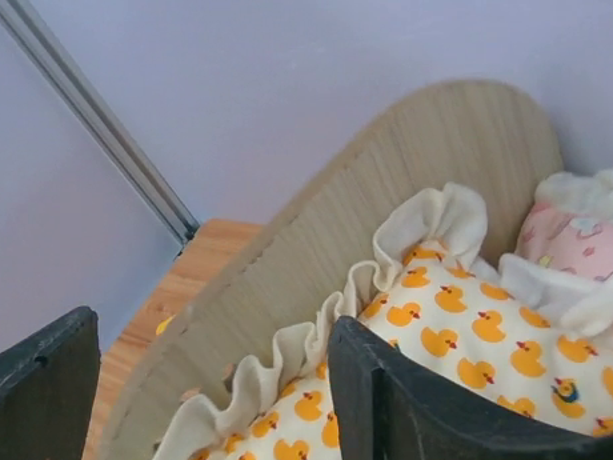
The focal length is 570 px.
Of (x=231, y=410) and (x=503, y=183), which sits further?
(x=503, y=183)

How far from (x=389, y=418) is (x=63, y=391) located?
6.6 centimetres

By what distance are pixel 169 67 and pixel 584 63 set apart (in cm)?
36.8

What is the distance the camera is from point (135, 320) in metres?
0.704

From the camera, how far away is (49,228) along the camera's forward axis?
67.3cm

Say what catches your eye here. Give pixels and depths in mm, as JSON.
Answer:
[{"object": "headboard", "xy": [423, 150], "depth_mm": 322}]

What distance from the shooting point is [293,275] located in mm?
286

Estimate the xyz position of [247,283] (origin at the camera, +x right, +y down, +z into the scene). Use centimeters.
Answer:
(-2.9, 2.5, 26.9)

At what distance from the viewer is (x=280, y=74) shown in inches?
19.54

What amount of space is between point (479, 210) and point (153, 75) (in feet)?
1.279

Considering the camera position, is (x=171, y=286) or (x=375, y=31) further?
(x=171, y=286)

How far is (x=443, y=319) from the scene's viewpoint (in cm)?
28.0

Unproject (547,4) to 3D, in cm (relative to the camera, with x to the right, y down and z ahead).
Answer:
(13.5, -12.7, 34.7)

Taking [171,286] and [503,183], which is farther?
[171,286]

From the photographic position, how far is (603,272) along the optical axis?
30.6 centimetres

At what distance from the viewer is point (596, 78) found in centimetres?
36.8

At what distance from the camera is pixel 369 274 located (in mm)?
315

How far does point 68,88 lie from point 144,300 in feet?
1.004
